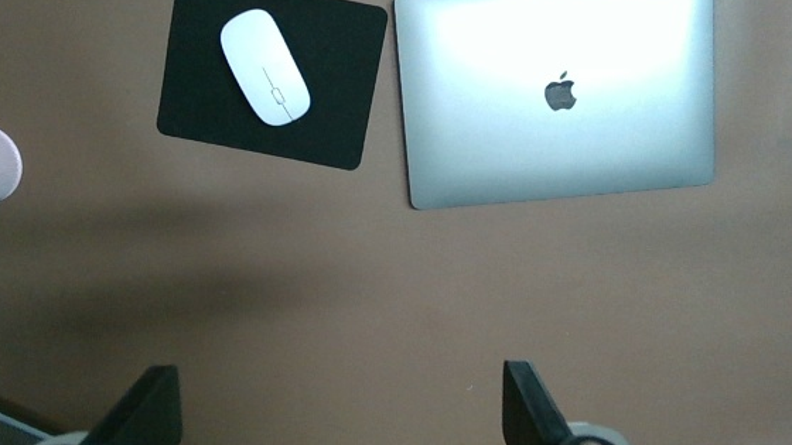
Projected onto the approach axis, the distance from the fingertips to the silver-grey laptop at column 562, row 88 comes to 38 cm.
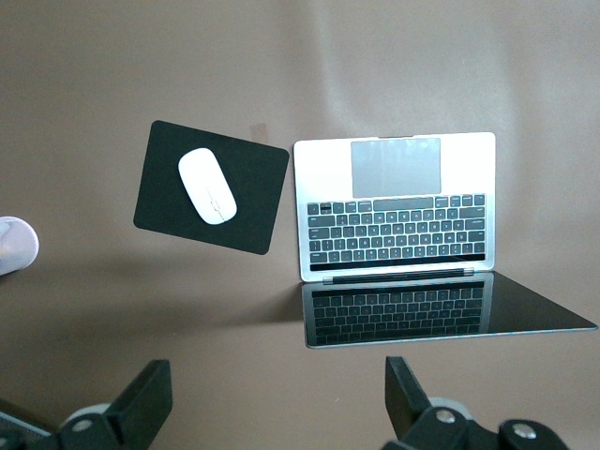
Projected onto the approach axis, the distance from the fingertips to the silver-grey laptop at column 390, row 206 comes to 39 cm.
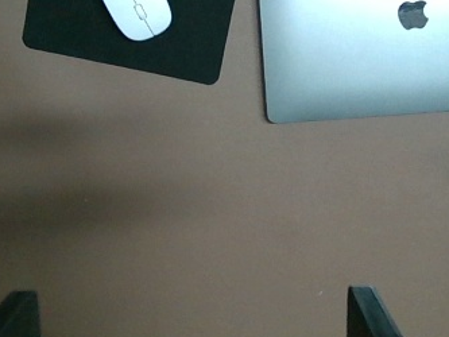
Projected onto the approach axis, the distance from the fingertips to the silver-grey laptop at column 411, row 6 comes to 37 cm.
